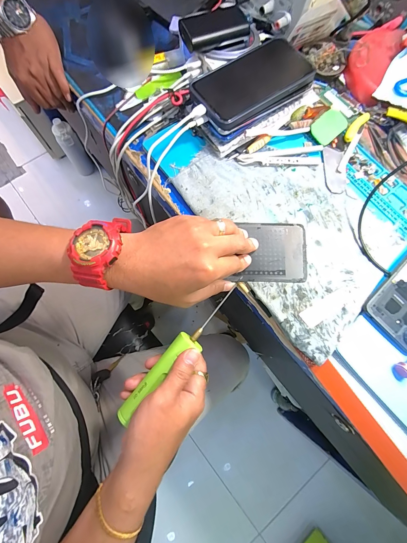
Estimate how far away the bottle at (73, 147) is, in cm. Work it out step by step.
Edges: (53, 119), (91, 174)
True size ≈ 28.9 cm
Size in the image = √((91 - 53)² + (174 - 119)²) = 67 px
Focal length ≈ 250 px
Depth = focal length · true size / size in the image = 250 · 28.9 / 67 = 107.8 cm
